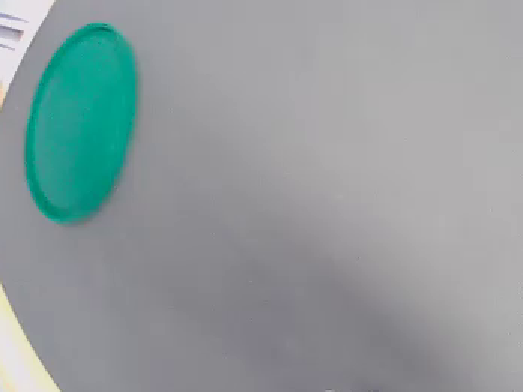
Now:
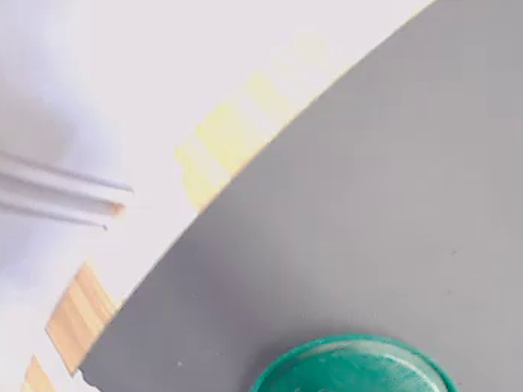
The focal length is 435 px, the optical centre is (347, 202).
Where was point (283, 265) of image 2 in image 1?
[70, 15]
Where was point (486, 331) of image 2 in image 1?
[168, 3]
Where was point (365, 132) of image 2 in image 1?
out of view
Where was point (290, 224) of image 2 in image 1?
out of view
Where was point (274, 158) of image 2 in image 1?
out of view
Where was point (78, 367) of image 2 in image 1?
out of view
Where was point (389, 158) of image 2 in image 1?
out of view
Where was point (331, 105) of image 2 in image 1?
out of view
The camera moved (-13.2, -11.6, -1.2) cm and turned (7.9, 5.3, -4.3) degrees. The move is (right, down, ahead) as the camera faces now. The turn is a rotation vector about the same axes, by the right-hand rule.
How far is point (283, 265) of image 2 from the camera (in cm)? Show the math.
Same point in image 1: (70, 15)
Lens distortion: too large to triangulate
Estimated depth ≈ 15.6 cm
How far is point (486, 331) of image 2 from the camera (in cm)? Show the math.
Same point in image 1: (168, 3)
Lens distortion: too large to triangulate
Estimated depth ≈ 14.9 cm
